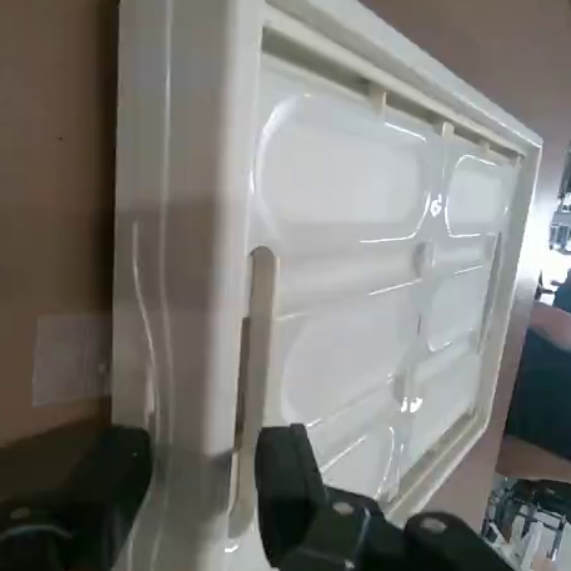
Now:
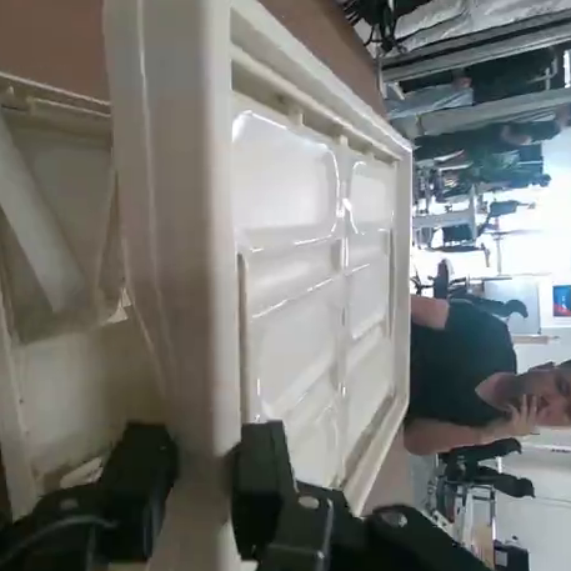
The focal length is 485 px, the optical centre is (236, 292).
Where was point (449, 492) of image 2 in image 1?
[510, 508]
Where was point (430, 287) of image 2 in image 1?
[551, 294]
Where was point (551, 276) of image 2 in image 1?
out of view
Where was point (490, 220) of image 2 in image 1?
out of view
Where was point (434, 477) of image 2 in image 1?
[499, 489]
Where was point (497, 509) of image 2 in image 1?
[563, 541]
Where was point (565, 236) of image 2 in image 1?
out of view
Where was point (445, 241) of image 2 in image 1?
out of view
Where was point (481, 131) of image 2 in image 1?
out of view
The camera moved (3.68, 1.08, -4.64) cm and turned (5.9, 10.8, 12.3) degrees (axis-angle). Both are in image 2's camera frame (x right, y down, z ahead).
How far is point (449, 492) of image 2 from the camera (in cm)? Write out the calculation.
In image 1: (510, 508)
Lens distortion: small
With the camera's turn undone = (510, 508) rotated by (-5.9, -10.8, -12.3) degrees = (451, 495)
Parallax in y = 495 - 492 = 3 px, too small to triangulate
Estimated depth ≈ 585.6 cm
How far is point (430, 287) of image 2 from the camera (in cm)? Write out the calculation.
In image 1: (551, 294)
Lens distortion: small
With the camera's turn undone = (551, 294) rotated by (-5.9, -10.8, -12.3) degrees = (433, 290)
Parallax in x = 433 - 430 = 3 px, too small to triangulate
Estimated depth ≈ 533.3 cm
